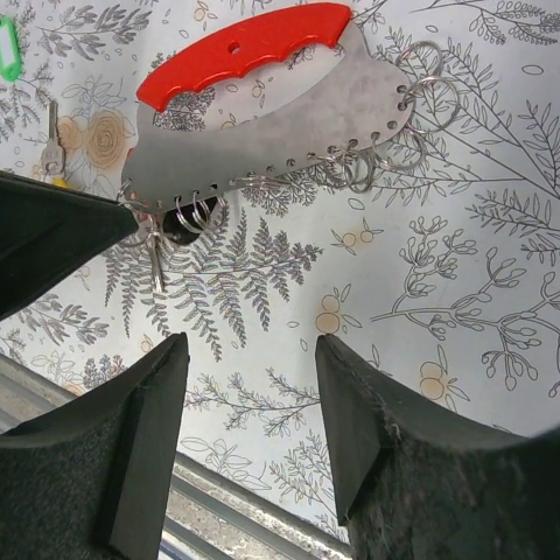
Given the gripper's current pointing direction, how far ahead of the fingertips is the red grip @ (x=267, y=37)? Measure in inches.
The remaining forward travel before the fingers are even with the red grip @ (x=267, y=37) is 6.4 in.
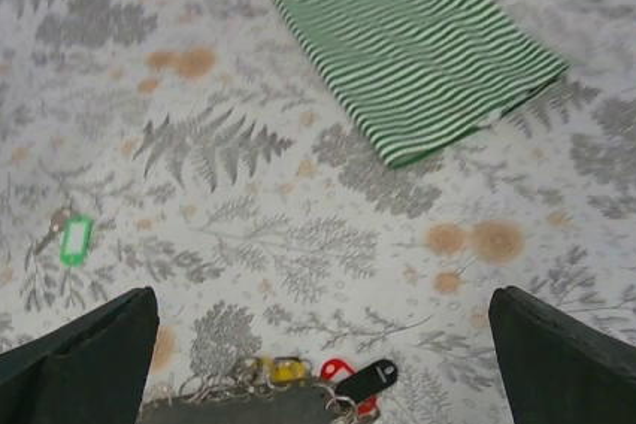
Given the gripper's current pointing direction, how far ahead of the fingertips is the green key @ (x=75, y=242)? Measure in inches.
The remaining forward travel before the fingers are even with the green key @ (x=75, y=242) is 9.4 in.
